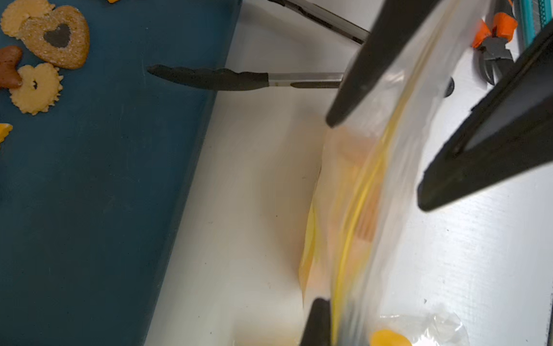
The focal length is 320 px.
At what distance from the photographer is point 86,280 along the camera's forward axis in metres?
0.29

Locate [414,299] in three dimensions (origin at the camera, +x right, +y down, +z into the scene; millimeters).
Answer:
(111, 93, 252)

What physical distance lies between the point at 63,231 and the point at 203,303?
12.2cm

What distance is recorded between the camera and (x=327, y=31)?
28.1 cm

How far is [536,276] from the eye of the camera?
239mm

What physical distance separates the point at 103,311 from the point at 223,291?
0.09 m

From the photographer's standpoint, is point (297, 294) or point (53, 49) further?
point (53, 49)

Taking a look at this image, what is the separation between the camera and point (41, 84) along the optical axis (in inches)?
11.86

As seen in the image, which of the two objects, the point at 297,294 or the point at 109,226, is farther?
the point at 109,226

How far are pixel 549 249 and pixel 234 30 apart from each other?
323mm

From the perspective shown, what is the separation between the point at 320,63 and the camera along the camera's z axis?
0.915ft

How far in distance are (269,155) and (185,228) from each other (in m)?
0.08

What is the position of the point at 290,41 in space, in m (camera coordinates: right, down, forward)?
(0.014, -0.112, 0.285)

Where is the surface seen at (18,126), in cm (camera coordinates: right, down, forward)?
(-20.8, -4.0, 30.9)

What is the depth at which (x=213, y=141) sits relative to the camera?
0.29 m

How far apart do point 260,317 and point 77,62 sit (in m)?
0.25

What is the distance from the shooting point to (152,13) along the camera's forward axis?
30.2cm

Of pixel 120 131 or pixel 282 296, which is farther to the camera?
pixel 120 131

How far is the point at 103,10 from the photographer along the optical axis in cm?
30.9

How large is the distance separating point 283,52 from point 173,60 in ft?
0.31

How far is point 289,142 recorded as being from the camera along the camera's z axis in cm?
27.7
